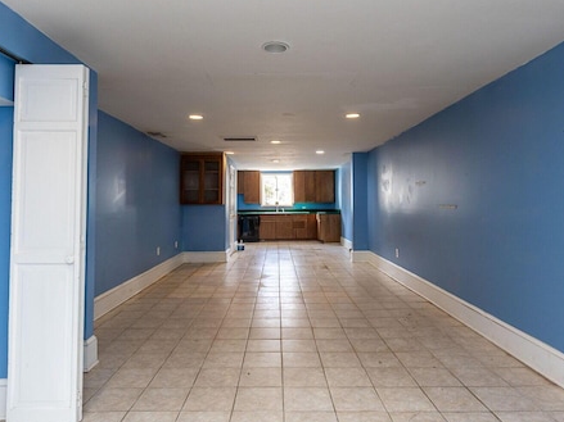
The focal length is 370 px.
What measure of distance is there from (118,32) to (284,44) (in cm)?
99

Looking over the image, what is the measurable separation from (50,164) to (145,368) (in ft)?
5.11

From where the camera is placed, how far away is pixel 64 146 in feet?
6.51

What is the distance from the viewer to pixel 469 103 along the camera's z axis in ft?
11.7

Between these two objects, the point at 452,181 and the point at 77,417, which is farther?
the point at 452,181

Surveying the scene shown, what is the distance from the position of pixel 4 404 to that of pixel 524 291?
345 centimetres

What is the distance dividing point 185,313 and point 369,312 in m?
1.99

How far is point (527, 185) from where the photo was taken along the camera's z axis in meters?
2.77

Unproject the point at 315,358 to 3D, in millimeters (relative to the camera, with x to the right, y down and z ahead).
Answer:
(251, 1128, 2828)

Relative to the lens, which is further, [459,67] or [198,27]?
[459,67]

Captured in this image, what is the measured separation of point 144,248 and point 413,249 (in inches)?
145

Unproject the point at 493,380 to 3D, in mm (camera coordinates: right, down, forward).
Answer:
(1397, 1122, 2471)

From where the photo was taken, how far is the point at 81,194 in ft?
6.55

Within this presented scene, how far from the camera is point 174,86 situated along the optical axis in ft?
10.4

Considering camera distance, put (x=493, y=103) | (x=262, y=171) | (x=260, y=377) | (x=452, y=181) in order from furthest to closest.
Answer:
(x=262, y=171), (x=452, y=181), (x=493, y=103), (x=260, y=377)

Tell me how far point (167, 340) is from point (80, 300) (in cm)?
139

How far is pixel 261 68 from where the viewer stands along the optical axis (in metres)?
2.78

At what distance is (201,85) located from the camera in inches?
124

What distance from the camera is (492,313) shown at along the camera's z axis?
318cm

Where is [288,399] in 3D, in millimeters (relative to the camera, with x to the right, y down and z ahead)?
(36, 1135, 2216)

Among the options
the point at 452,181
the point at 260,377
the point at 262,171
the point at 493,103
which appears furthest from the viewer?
the point at 262,171

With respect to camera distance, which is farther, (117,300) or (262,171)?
(262,171)

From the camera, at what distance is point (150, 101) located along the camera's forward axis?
143 inches
